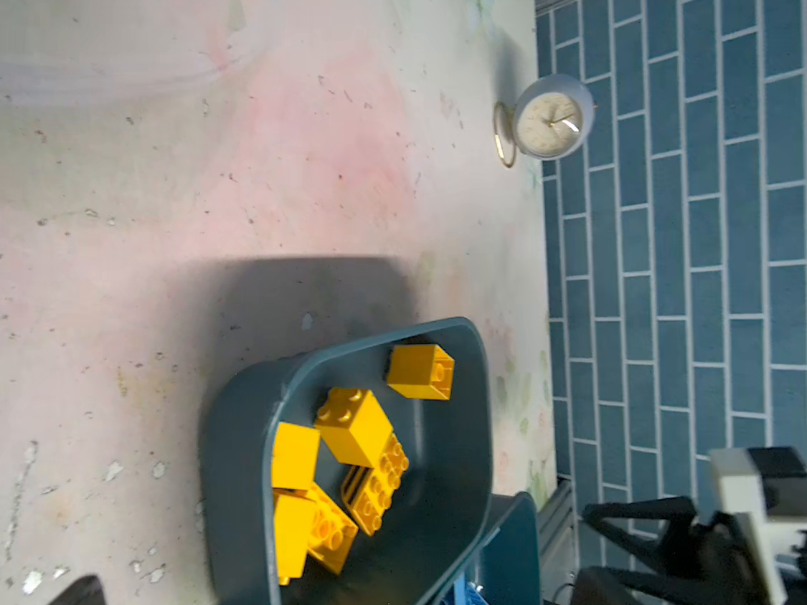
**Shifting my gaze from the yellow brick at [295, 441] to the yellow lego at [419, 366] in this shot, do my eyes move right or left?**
right

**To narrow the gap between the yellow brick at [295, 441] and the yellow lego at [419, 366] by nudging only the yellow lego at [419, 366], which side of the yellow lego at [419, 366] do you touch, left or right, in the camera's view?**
right

